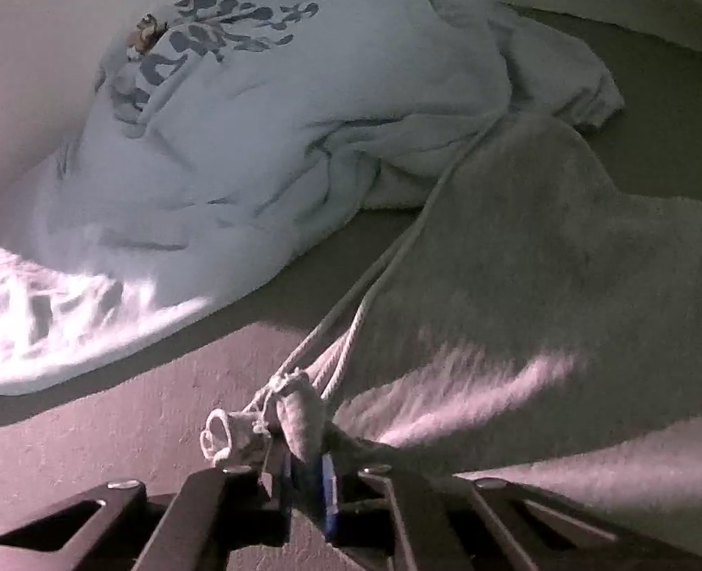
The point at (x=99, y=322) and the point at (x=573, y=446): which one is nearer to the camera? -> The nearer one is the point at (x=573, y=446).
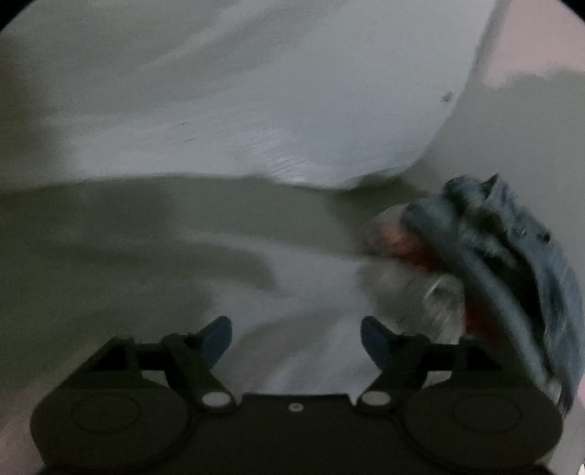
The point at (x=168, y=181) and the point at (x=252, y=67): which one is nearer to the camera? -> The nearer one is the point at (x=252, y=67).
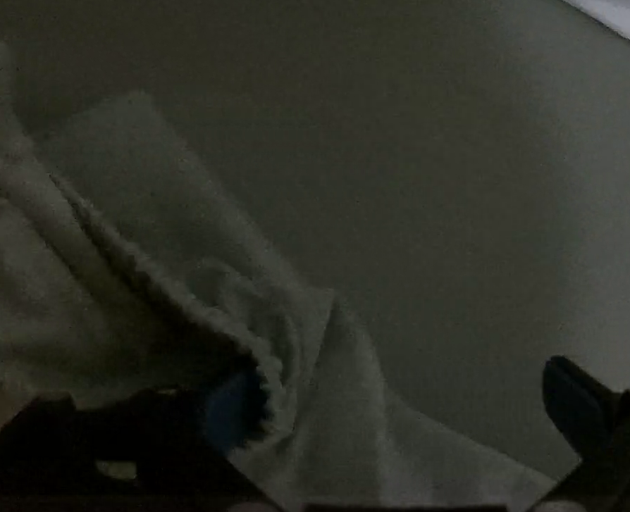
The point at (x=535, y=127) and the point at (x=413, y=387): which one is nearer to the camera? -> The nearer one is the point at (x=413, y=387).
